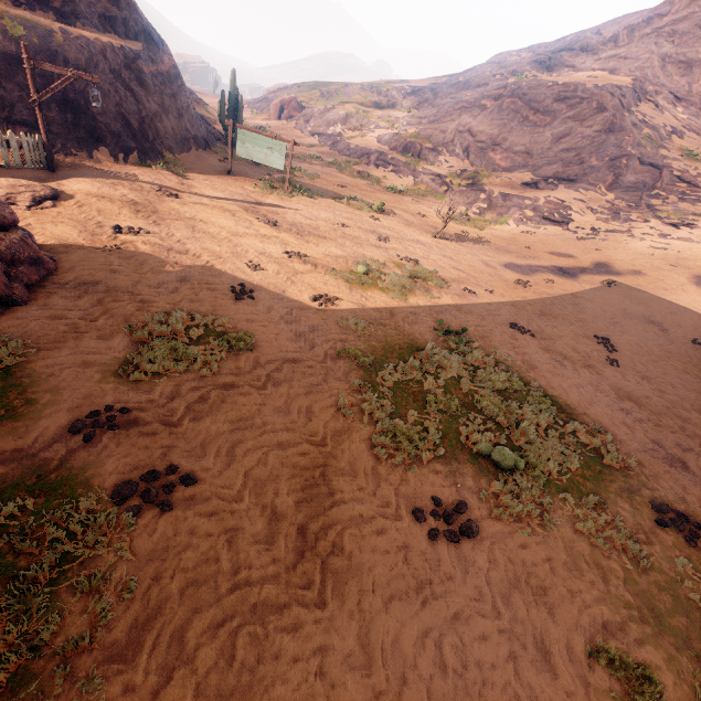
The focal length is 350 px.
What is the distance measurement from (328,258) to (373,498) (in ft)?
26.9

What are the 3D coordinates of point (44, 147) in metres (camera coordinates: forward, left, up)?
(10.44, 9.04, 6.01)

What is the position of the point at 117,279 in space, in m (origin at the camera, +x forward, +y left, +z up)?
(7.14, 4.71, 1.43)

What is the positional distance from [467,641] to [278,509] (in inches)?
92.8

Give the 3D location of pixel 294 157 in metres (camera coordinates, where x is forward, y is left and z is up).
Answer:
(26.79, 4.27, 14.66)

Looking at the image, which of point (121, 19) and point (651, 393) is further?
point (121, 19)

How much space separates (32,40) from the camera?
1186cm

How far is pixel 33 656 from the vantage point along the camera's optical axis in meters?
2.67

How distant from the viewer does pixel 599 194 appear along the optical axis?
23.0m

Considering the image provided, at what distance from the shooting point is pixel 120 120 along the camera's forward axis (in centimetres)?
1378

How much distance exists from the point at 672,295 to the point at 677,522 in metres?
12.9

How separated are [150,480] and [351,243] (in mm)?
10873

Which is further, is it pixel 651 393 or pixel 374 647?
pixel 651 393

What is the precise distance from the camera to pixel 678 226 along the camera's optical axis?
1882cm

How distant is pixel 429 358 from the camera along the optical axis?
749cm

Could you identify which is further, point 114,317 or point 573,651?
point 114,317

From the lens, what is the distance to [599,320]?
12313mm

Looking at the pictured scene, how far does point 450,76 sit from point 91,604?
66.1 metres

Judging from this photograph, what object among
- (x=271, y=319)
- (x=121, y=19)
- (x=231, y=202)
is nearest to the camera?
(x=271, y=319)

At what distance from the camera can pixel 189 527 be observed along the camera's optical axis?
3.68 m

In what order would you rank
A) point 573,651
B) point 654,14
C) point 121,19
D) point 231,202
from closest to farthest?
point 573,651 → point 231,202 → point 121,19 → point 654,14

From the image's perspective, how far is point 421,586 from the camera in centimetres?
389

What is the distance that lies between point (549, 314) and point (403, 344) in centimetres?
685
